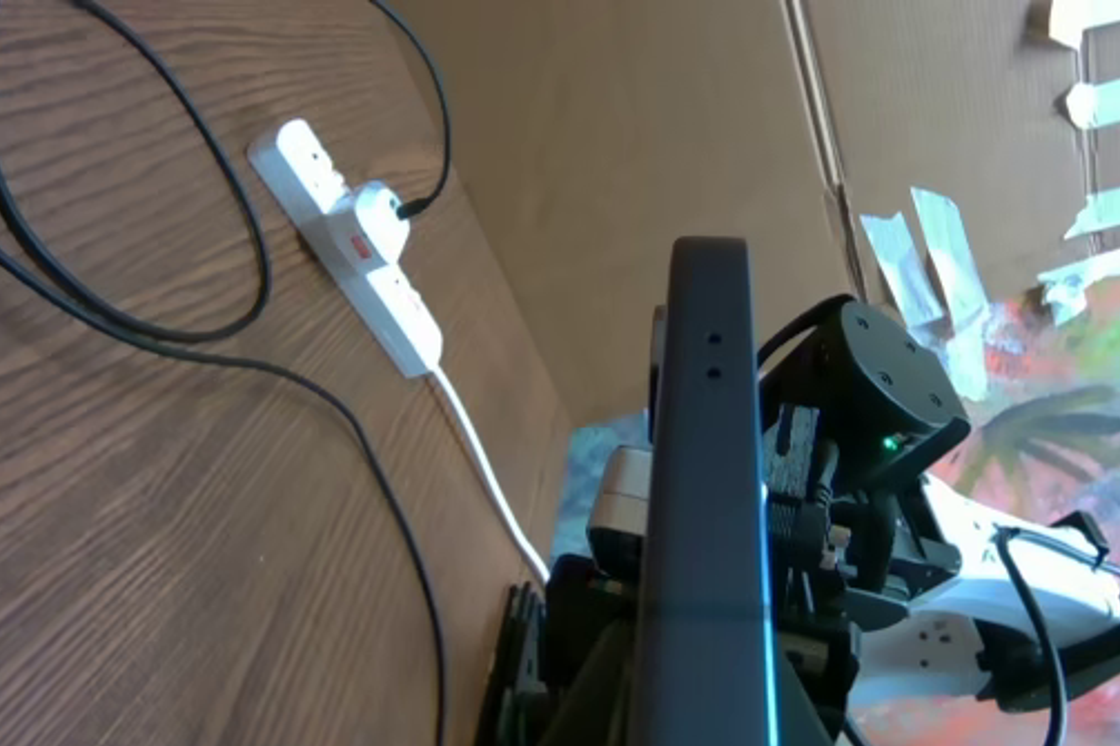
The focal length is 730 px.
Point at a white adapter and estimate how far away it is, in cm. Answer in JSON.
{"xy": [348, 221], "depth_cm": 49.4}
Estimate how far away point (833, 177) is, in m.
0.908
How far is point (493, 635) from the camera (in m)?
0.601
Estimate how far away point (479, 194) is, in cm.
90.3
